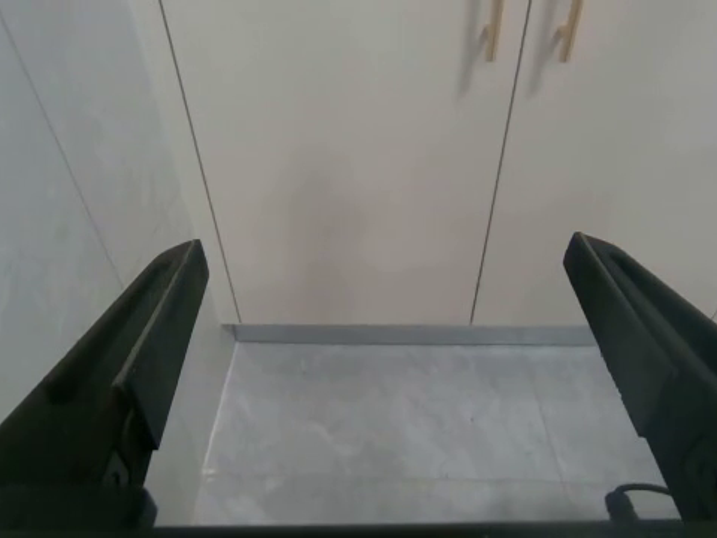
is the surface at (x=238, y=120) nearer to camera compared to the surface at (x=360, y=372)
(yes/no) Yes
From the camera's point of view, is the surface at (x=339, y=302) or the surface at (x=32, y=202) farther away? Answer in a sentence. Of the surface at (x=32, y=202) and the surface at (x=339, y=302), the one with the larger depth is the surface at (x=339, y=302).
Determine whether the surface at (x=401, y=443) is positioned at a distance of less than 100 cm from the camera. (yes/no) Yes
